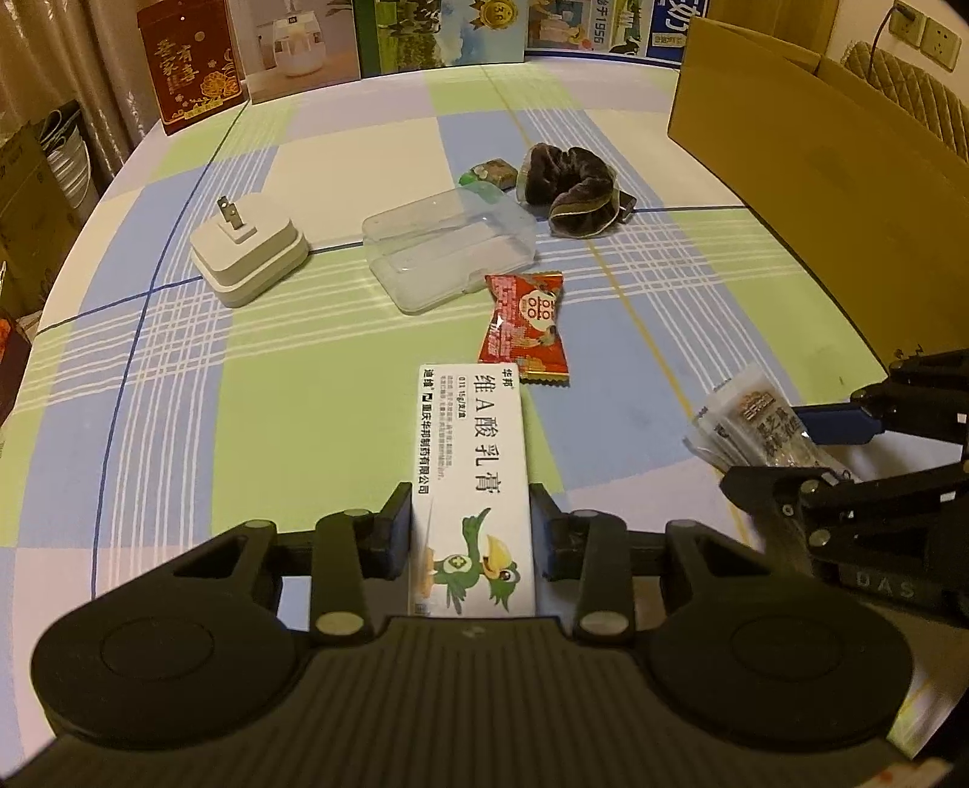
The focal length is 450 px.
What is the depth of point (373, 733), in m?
0.040
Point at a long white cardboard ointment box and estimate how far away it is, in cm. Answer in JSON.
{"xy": [472, 485], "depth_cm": 14.6}
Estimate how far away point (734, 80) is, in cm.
25.0
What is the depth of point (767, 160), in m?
0.258
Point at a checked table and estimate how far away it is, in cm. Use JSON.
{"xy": [302, 424], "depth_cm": 19.5}
